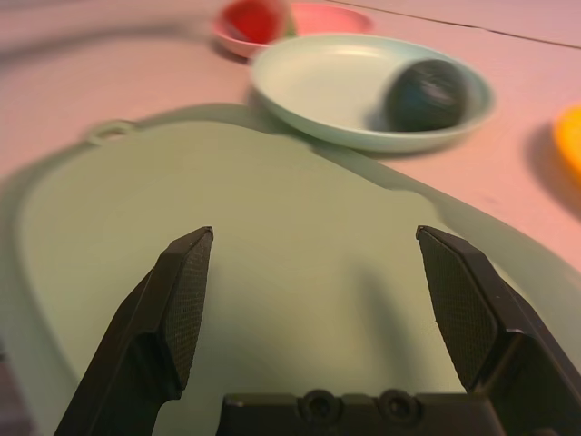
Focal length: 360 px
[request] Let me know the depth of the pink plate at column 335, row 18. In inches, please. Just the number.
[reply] 17.7
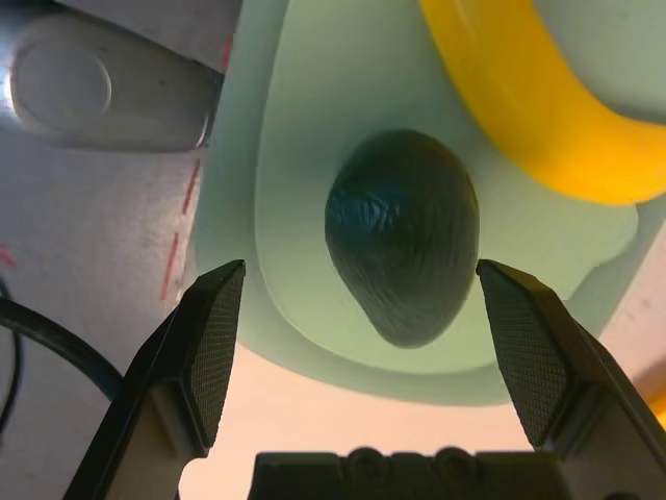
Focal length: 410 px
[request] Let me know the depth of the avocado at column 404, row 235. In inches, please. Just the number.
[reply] 5.7
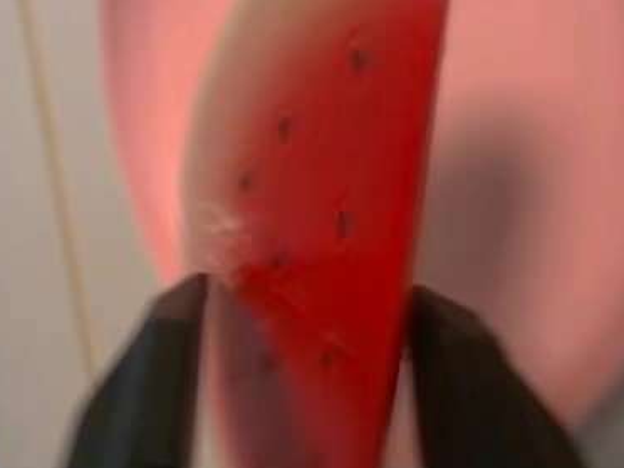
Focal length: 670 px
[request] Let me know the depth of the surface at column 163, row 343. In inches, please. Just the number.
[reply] 3.8
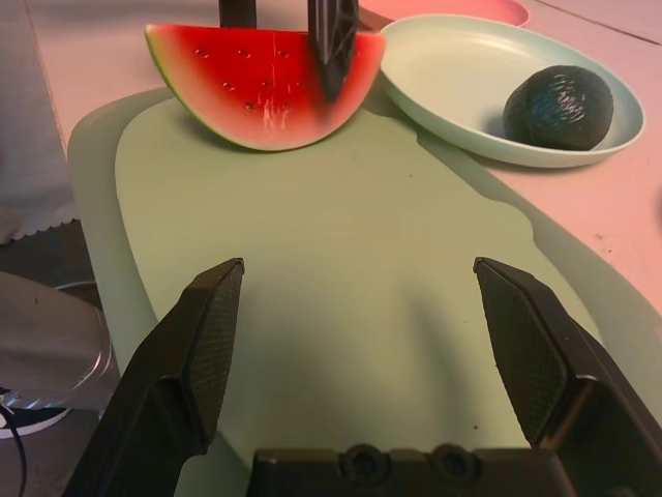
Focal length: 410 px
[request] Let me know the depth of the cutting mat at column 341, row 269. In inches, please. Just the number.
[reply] 7.0
